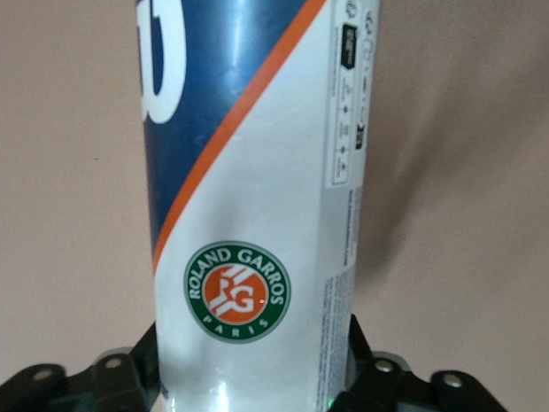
(1) How far does the point at (14, 384) lie from the point of view of this shot? Roughly is fine.
Solution: 9 cm.
(2) How far off is the point at (521, 29) from whoever took this picture? Roughly is fine.
Solution: Around 13 cm.
(3) At what distance from the camera does the point at (525, 347) appear? Roughly is fine.
Solution: I'd estimate 21 cm.
(4) Depth estimate for the point at (287, 324), please. Roughly is fine.
Solution: Around 9 cm.
(5) Which is farther from the spot the photo was taken from, the point at (421, 185) or the point at (155, 24)?
Solution: The point at (421, 185).
(6) How far is the point at (525, 347) away from the point at (421, 185)? Roughly is fine.
Solution: They're about 13 cm apart.
(7) Give the depth of the point at (327, 94) relative to the camera. Roughly is fine.
Solution: 8 cm from the camera.
